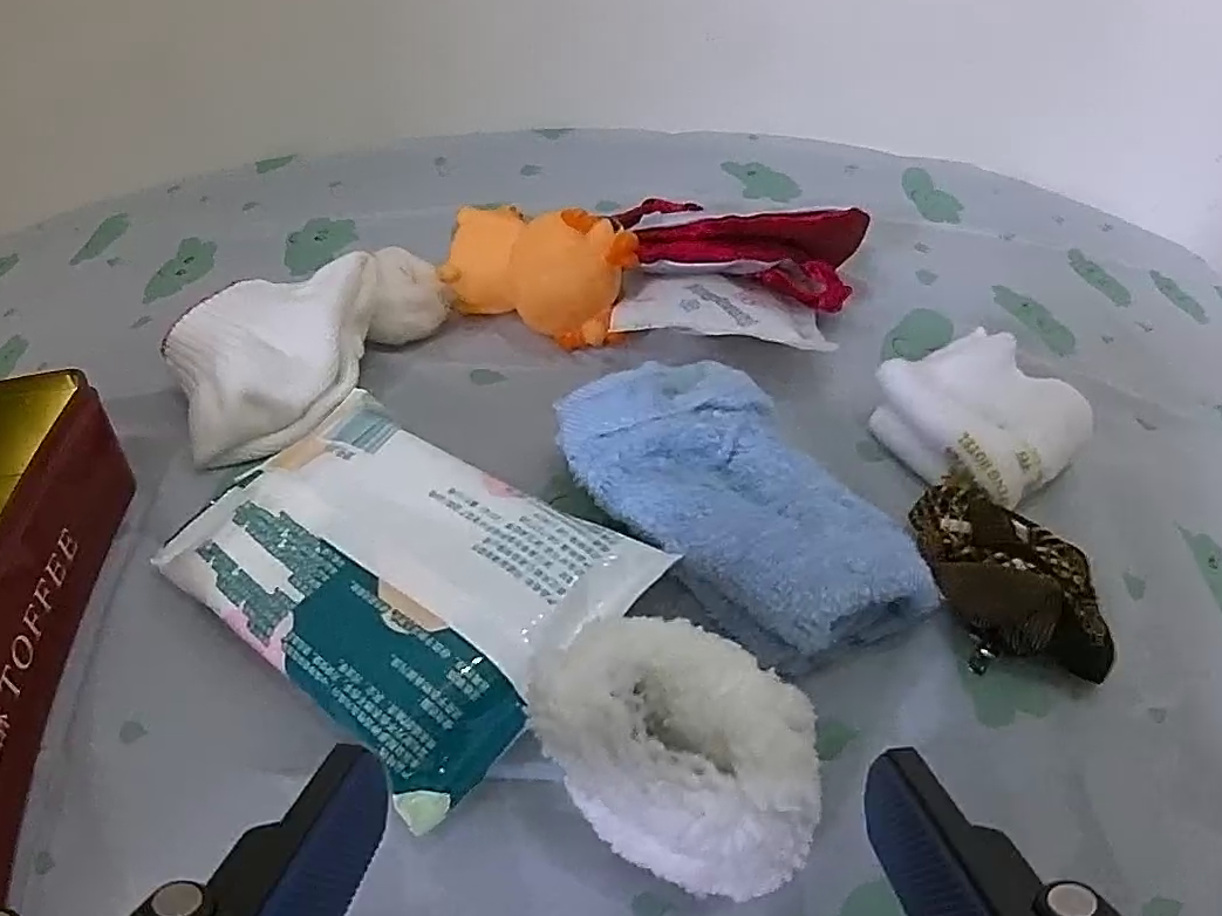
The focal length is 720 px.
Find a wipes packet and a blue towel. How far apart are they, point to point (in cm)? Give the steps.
Wipes packet: at (403, 581), depth ≈ 16.8 cm
Blue towel: at (743, 511), depth ≈ 18.0 cm
Difference across the image ≈ 8.5 cm
Depth difference = 18.0 - 16.8 = 1.2 cm
Straight-line distance = √(difference across the image² + depth difference²) = √(8.5² + 1.2²) = 8.6 cm
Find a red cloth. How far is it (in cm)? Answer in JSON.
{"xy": [755, 241], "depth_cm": 27.4}
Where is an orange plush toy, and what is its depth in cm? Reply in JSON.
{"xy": [538, 277], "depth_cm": 25.3}
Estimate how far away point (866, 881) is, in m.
0.14
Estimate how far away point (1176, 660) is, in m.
0.17
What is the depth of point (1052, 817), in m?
0.14
